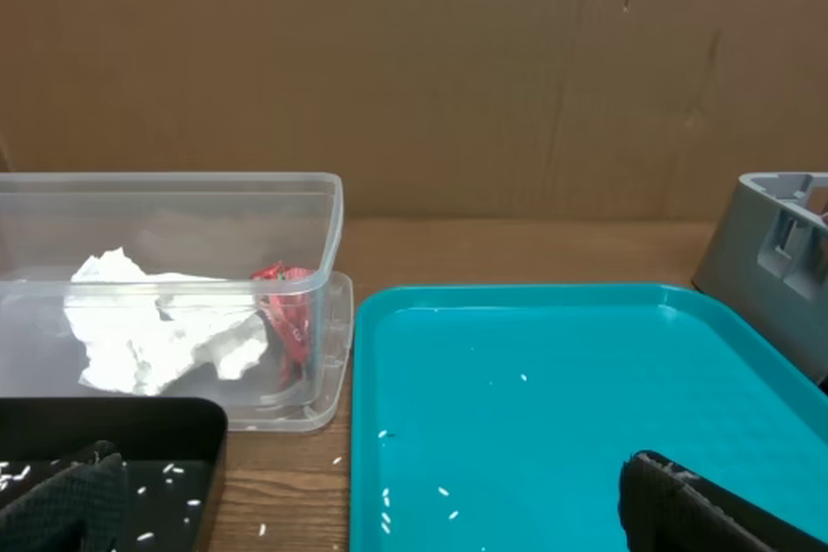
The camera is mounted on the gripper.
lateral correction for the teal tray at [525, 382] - Right by 104mm
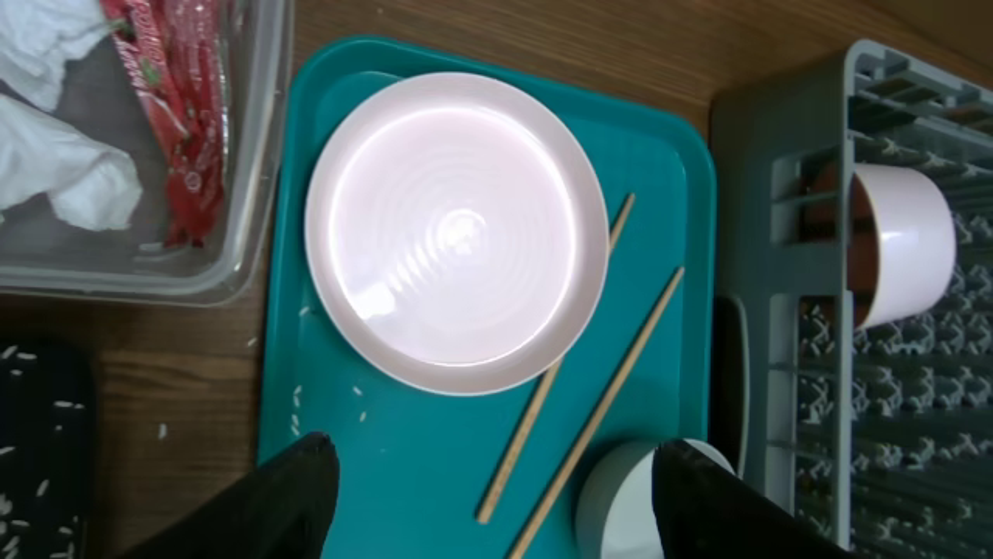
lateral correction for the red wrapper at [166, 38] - Left by 149mm
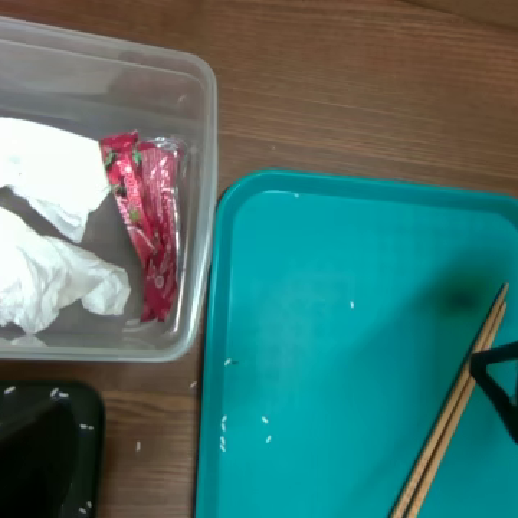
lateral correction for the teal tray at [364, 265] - Right by 52mm
